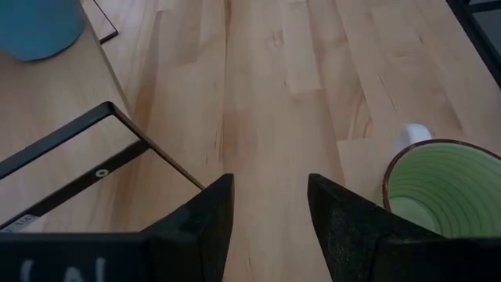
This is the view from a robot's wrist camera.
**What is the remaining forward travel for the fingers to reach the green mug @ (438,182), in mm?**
86 millimeters.

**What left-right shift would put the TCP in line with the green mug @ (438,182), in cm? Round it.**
Right by 14 centimeters.

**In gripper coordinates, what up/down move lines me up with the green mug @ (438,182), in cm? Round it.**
Down by 4 centimeters.

